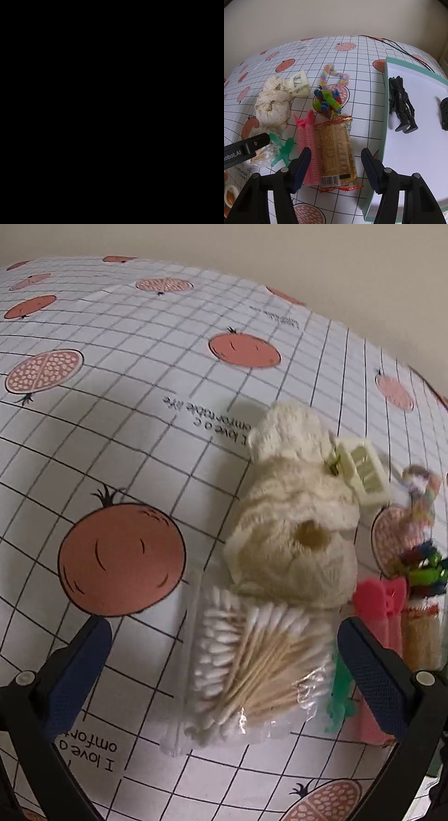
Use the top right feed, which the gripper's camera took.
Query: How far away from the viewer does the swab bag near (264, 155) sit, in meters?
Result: about 0.125 m
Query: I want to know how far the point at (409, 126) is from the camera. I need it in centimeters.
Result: about 12.6 cm
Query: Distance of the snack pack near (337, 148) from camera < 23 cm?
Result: yes
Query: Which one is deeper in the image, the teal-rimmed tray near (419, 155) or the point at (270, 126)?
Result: the point at (270, 126)
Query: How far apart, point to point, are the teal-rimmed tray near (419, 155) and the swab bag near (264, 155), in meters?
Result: about 0.239 m
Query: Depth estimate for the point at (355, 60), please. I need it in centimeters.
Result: about 24.3 cm
